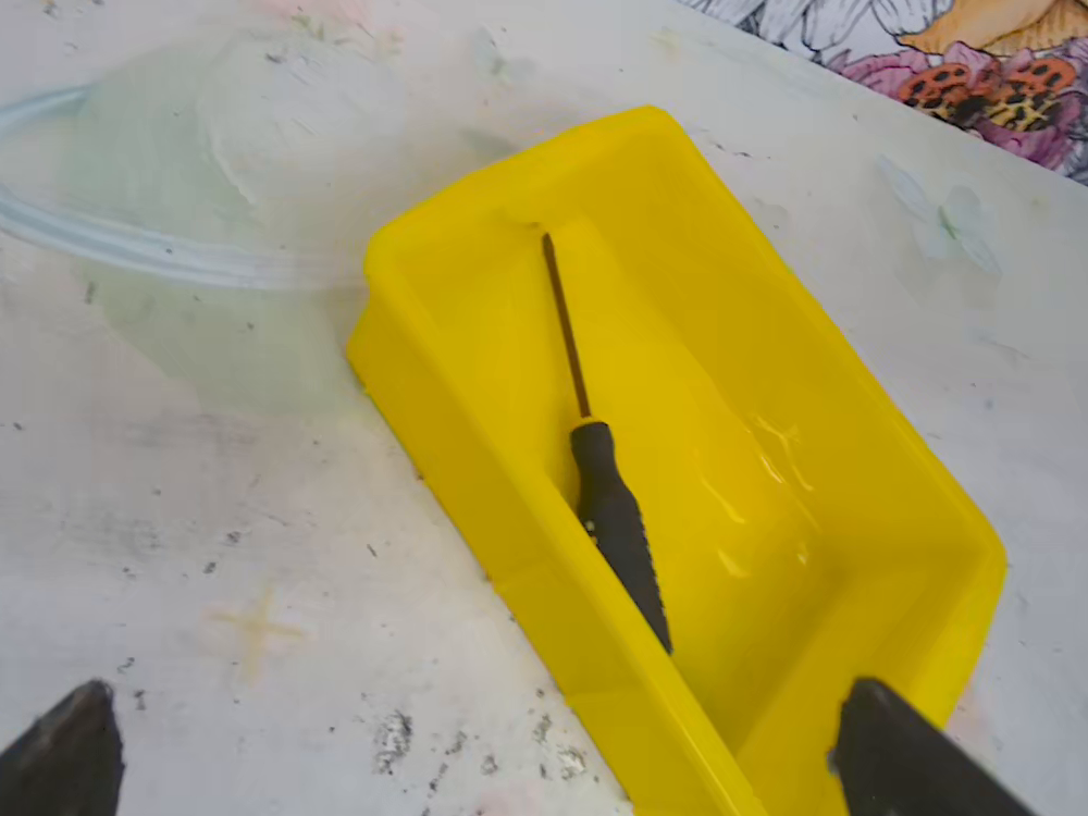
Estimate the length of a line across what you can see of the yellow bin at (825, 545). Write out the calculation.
Real size ≈ 18.7 cm
Opposite edges: (523, 628), (886, 395)
Size in the image = √((886 − 523)² + (628 − 395)²) = 431 px
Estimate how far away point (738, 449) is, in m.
0.372
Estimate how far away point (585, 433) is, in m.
0.330
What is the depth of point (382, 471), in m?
0.297
